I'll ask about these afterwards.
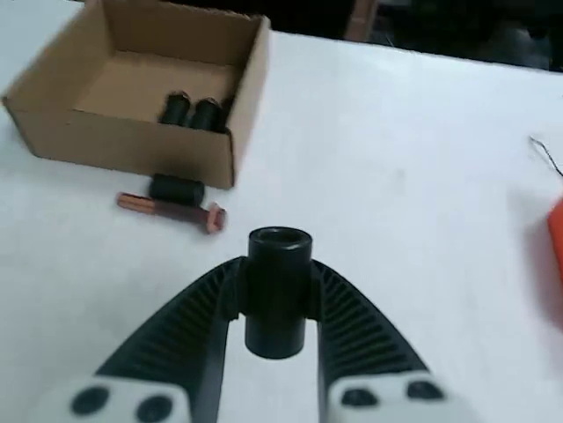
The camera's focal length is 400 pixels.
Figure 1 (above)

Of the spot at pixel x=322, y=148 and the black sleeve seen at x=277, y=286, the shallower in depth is the black sleeve seen at x=277, y=286.
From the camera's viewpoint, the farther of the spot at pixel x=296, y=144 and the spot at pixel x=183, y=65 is the spot at pixel x=183, y=65.
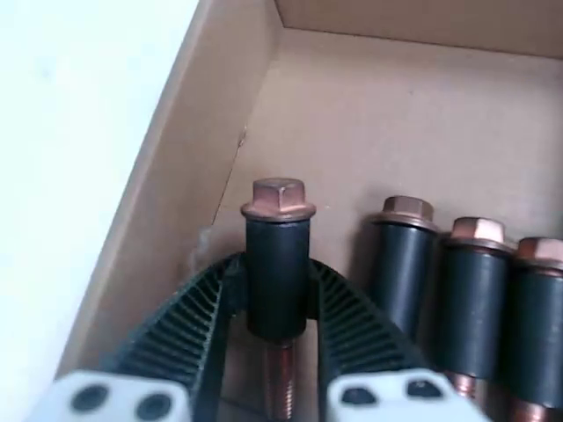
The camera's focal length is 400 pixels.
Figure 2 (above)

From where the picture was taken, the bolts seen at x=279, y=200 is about twelve centimetres away.
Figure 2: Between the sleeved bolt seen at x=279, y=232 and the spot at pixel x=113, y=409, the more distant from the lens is the sleeved bolt seen at x=279, y=232.
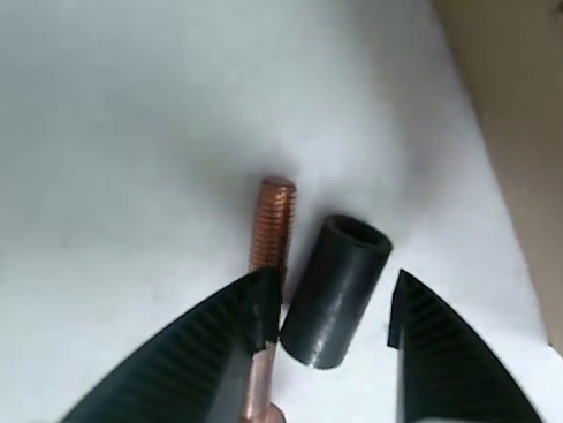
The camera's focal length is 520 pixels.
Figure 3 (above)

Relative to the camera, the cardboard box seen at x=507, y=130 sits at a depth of ten centimetres.
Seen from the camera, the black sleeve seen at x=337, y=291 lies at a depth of thirteen centimetres.
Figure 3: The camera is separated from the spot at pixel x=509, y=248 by thirteen centimetres.
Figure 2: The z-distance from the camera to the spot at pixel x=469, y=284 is thirteen centimetres.
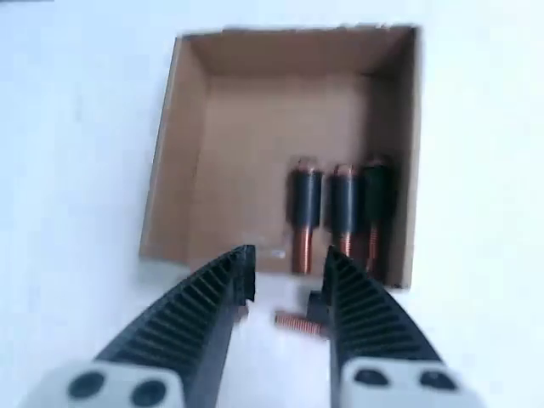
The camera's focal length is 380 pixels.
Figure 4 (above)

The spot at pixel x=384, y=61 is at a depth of twenty-five centimetres.
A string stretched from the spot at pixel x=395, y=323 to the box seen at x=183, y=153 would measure twenty centimetres.
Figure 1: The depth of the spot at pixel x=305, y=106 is thirty-six centimetres.
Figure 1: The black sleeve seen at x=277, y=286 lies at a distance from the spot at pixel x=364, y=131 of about twenty-five centimetres.
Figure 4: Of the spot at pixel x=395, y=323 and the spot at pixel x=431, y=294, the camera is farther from the spot at pixel x=431, y=294.
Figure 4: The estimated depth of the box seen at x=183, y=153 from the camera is twenty-six centimetres.
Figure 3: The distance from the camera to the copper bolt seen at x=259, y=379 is fourteen centimetres.
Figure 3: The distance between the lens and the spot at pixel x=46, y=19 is eleven centimetres.
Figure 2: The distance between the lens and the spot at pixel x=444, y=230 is fifteen centimetres.
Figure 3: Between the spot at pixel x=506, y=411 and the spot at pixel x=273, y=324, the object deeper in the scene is the spot at pixel x=273, y=324.
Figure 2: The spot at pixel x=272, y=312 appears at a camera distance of twelve centimetres.
